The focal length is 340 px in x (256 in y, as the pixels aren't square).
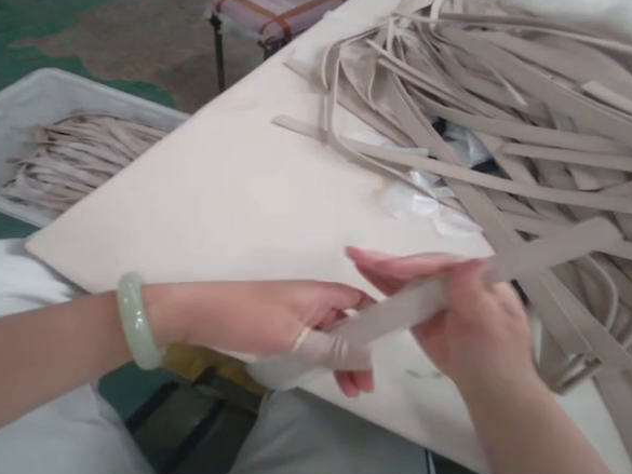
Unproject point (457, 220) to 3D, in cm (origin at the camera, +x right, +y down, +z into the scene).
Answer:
(15.6, -2.7, 38.6)

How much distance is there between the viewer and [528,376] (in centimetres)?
23.3

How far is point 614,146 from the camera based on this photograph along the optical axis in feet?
1.12

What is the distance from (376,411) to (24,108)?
1.20 m

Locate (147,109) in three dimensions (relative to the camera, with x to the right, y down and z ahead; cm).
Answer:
(-50.3, -50.5, 91.7)

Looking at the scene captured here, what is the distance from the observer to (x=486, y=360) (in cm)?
22.6

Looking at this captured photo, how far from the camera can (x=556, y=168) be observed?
0.38m

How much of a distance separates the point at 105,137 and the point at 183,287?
0.88 metres

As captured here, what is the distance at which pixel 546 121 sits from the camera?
1.246 ft

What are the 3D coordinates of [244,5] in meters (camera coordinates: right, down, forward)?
(-0.409, -1.771, 1.654)

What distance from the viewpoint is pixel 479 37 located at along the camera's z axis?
0.39 metres

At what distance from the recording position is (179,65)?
136.8 centimetres

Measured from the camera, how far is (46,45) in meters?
1.27

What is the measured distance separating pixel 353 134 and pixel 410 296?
291mm

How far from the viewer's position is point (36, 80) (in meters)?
0.80

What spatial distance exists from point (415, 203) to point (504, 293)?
183 mm
